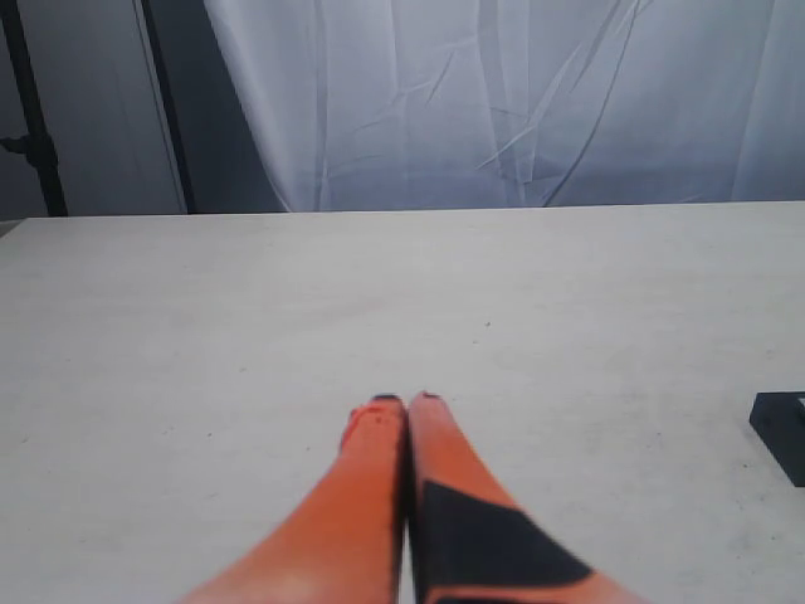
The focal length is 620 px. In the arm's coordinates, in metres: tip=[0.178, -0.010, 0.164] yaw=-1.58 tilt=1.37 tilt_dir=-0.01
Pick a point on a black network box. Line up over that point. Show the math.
Black network box: at (782, 436)
Going straight down, the gripper lands: below the image
Error right in the image ≈ 0.219 m
Error up in the image ≈ 0.173 m
Image right, in the arm's axes = (cos(yaw), sin(yaw)) = (cos(-1.58), sin(-1.58)) = (-0.009, -1.000)
Image up, in the arm's axes = (-sin(yaw), cos(yaw)) = (1.000, -0.009)
Move = error right · image right + error up · image up = 0.219 · (-0.009, -1.000) + 0.173 · (1.000, -0.009) = (0.171, -0.221) m
New position = tip + move = (0.178, -0.010) + (0.171, -0.221) = (0.349, -0.231) m
Distance to move = √(0.171² + (-0.221)²) = 0.279 m
Lined up before the move (within 0.02 m)? 0.279 ≥ 0.02, so no
